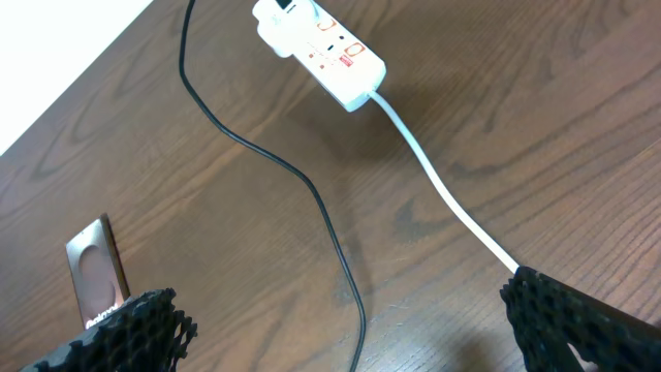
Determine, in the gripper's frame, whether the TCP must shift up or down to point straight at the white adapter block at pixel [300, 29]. Move the gripper up.
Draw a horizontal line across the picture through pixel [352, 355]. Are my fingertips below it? No.
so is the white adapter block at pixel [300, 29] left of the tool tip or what yes
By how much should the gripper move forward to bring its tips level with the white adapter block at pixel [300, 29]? 34.9 cm in the pointing direction.
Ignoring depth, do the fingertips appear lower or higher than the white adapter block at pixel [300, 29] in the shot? The fingertips are lower in the shot.
